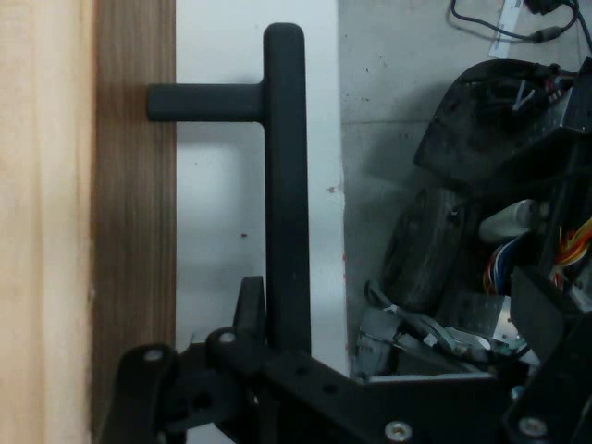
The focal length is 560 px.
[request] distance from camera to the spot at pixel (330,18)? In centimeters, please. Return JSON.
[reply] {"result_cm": 26.5}
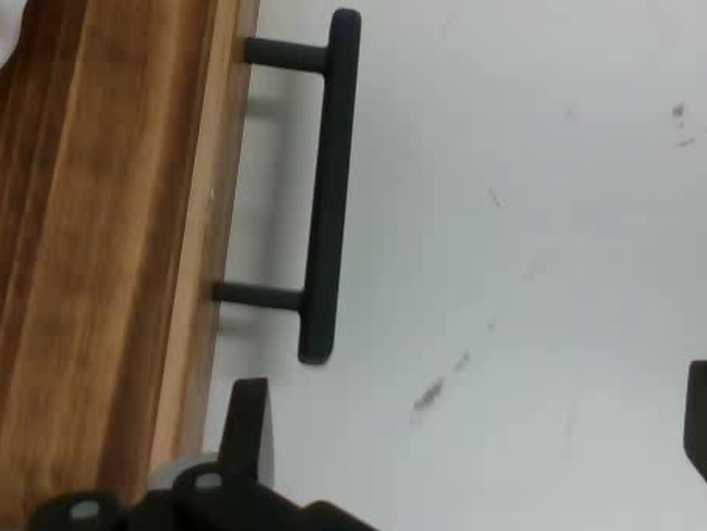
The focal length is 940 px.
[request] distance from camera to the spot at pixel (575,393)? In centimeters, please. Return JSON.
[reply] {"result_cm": 46.0}
